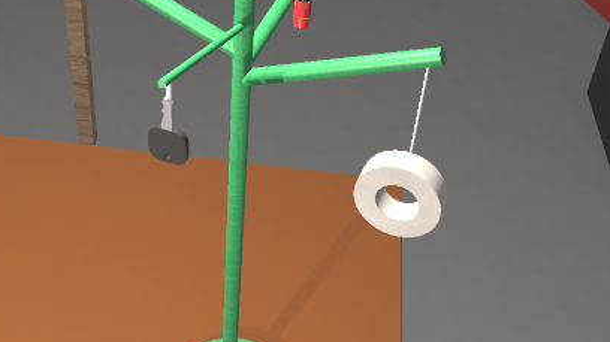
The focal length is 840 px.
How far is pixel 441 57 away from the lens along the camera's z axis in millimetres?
522

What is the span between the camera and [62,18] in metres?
2.658

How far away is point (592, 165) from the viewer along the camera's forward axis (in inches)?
91.48

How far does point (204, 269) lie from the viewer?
96.2 centimetres

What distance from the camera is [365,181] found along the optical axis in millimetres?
589

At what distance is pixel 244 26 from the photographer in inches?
22.06

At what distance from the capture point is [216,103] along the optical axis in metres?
2.400
